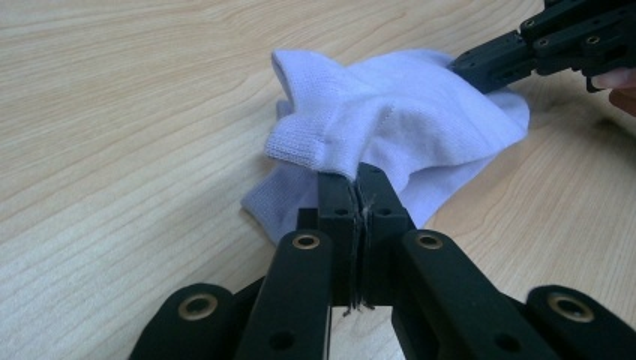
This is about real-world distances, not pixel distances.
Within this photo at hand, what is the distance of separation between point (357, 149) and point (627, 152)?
240 mm

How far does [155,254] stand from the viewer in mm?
123

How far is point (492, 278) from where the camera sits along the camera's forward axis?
0.15 metres

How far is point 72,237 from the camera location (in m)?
0.12

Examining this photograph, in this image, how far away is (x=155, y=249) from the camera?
124 mm

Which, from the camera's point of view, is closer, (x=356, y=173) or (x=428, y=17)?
(x=356, y=173)

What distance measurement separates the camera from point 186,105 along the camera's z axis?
6.36 inches

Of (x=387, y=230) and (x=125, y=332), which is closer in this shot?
(x=387, y=230)

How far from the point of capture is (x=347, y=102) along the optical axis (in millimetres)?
119

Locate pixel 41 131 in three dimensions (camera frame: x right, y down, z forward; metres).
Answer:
(-0.118, -0.021, 0.137)

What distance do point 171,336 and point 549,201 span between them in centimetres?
20.8

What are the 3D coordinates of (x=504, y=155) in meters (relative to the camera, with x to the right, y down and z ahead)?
(0.114, -0.015, 0.199)

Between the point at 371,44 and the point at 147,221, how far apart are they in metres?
0.18

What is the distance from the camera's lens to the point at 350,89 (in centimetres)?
12.6

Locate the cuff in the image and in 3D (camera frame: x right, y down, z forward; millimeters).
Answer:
[315, 143], at (-1, -12, 104)

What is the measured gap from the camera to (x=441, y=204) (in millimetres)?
167

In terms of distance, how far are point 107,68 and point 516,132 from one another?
214 mm
